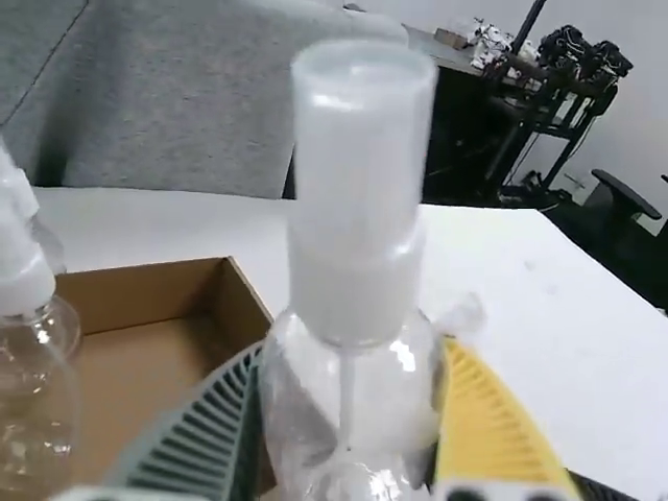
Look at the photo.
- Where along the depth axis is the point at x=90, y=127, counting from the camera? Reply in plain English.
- Looks like 42.2 cm.
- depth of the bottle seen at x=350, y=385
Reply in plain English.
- Around 8.7 cm.
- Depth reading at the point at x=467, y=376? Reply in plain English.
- 9.9 cm, roughly.
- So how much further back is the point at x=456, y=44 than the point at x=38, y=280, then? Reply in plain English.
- 187.4 cm.
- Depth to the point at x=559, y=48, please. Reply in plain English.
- Approximately 166.0 cm.
